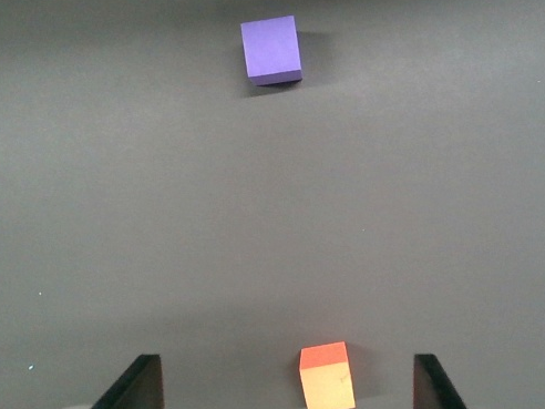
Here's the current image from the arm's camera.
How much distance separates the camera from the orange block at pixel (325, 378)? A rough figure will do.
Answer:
Around 53 cm
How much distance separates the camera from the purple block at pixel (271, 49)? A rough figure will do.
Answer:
Around 49 cm
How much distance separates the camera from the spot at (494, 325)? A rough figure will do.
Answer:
Around 55 cm
